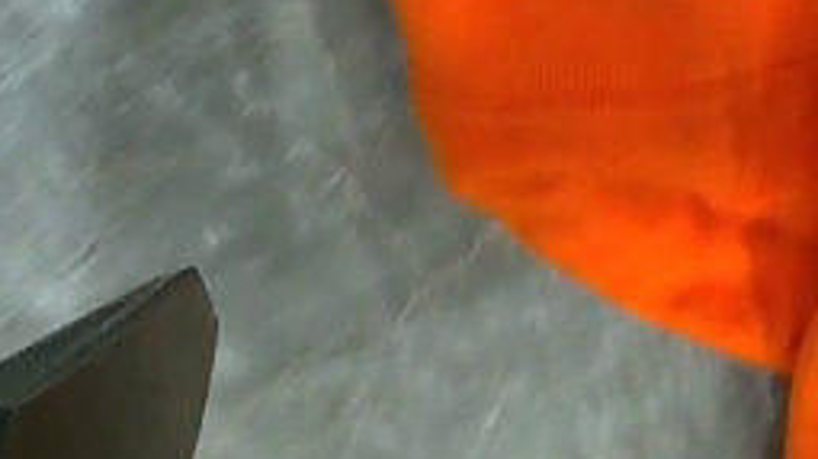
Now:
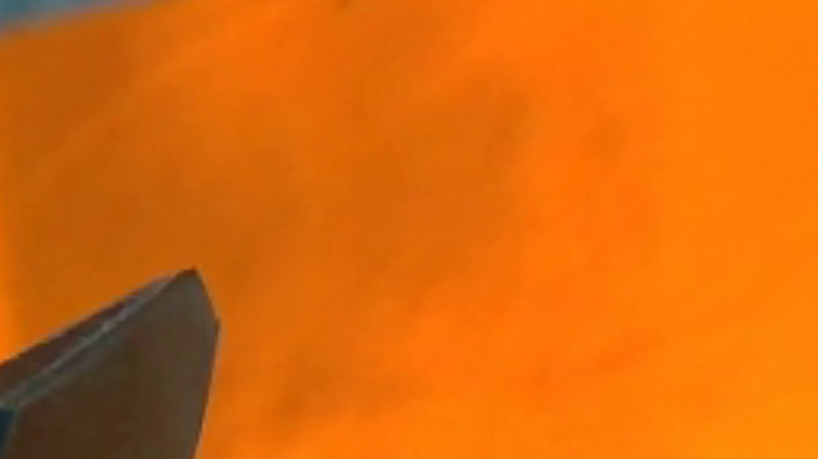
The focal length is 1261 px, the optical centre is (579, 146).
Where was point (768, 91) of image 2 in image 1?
out of view
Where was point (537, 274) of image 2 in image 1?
out of view
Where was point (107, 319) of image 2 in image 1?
on the gripper
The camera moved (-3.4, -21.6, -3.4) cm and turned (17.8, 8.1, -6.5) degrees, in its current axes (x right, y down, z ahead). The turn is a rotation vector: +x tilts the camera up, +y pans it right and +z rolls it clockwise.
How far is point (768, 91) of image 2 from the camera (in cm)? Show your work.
Match in image 1: out of view, so can't triangulate
Depth ≈ 20.3 cm
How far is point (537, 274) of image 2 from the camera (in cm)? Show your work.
Match in image 1: out of view, so can't triangulate
Depth ≈ 19.4 cm
